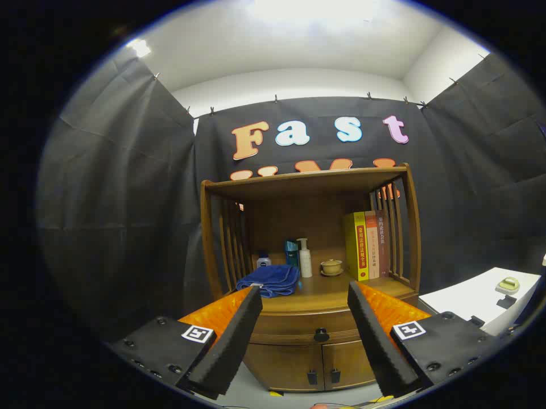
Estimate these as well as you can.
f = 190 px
> Need the farther of point (173,136) and point (182,307) from the camera.
(A) point (173,136)
(B) point (182,307)
(A)
> I'm trying to tell which is farther from the camera, point (285,147) or point (184,228).
(A) point (184,228)
(B) point (285,147)
(B)
> Tell me the distance between the camera and point (263,300).
(A) 1.10 metres
(B) 0.50 metres
(C) 0.23 metres
(D) 0.10 metres
(B)
> Estimate the distance from the camera to point (305,207).
(A) 0.81 metres
(B) 0.41 metres
(A)
> Is point (346,293) out past 0.33 metres from the camera?
(A) Yes
(B) No
(A)
